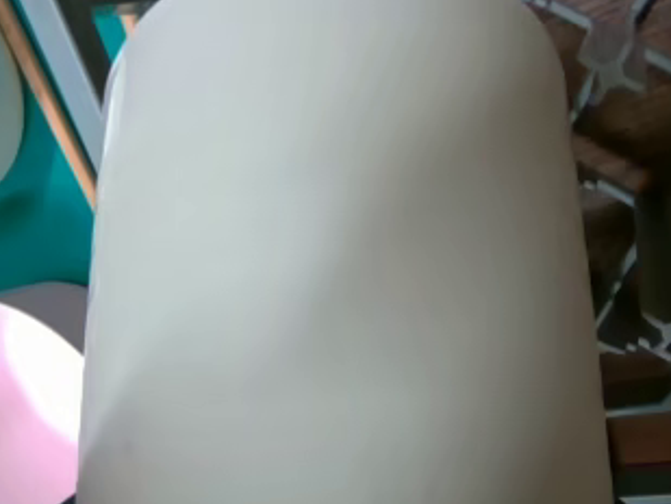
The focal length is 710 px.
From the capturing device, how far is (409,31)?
78mm

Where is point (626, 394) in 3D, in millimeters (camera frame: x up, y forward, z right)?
(-48, 236, 99)

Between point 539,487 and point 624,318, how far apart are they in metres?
0.17

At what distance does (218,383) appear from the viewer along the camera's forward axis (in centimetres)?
6.5

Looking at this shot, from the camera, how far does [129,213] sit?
0.08 meters

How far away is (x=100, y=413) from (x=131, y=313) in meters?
0.01

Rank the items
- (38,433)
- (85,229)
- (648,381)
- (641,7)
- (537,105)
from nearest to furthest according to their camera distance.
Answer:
(537,105), (641,7), (648,381), (85,229), (38,433)

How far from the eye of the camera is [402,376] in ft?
0.21

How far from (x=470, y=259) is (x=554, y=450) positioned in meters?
0.02

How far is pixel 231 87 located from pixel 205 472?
1.59 inches

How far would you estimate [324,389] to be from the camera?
0.06 m

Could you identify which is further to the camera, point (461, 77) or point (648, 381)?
point (648, 381)

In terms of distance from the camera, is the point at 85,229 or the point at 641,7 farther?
the point at 85,229

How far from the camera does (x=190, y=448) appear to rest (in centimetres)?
6.5

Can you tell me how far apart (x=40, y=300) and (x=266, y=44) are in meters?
0.24

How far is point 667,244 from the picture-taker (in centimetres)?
18.2

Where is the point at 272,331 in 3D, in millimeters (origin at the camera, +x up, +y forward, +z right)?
(-7, 66, -6)

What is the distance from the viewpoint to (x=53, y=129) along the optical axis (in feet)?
0.94

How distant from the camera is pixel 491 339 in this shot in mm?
68

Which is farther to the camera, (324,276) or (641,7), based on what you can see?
(641,7)

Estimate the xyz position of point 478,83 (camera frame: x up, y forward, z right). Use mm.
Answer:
(19, 79, 16)

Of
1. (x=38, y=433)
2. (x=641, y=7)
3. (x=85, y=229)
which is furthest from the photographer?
(x=38, y=433)

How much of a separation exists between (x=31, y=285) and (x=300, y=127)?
0.27 meters
